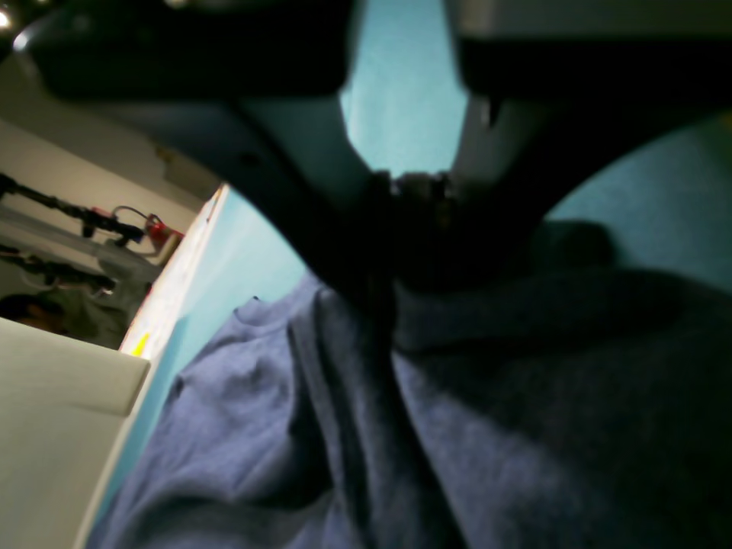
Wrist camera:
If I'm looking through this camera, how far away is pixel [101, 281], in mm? Close to 1610 millimeters.
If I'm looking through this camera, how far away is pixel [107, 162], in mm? Close to 3438 millimeters.
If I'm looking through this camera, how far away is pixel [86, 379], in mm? Close to 659 millimeters.
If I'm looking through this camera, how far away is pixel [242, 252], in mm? Close to 512 millimeters.
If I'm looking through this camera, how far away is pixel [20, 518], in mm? Close to 529 millimeters.
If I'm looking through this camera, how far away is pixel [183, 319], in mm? Close to 655 millimeters.
